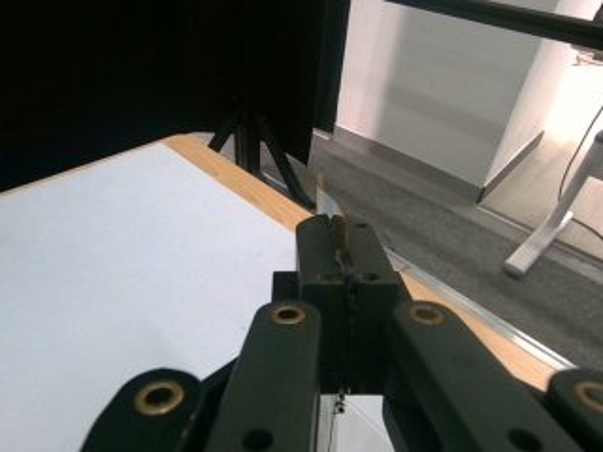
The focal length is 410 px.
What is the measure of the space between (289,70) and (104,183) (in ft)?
3.29

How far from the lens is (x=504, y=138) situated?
4.901ft

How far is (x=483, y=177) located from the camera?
5.219 ft

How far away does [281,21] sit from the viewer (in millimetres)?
1316

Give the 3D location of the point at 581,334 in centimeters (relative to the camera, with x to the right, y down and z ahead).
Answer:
(81.1, 31.4, 118.7)

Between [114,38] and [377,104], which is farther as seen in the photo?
[377,104]

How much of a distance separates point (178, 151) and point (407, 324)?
61.3 centimetres

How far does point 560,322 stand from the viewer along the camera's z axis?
1214mm

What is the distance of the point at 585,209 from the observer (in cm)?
163.2

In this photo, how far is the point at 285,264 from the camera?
0.45 meters

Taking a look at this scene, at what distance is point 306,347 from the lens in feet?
0.21

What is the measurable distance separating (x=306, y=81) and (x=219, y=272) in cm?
107.8

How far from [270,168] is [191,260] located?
1374 mm

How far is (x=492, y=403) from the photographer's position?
0.05 meters

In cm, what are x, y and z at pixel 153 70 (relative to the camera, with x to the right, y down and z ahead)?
(-49.1, -51.6, 134.7)

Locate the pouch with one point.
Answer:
(326, 204)

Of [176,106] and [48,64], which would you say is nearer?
[48,64]

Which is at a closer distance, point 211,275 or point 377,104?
point 211,275
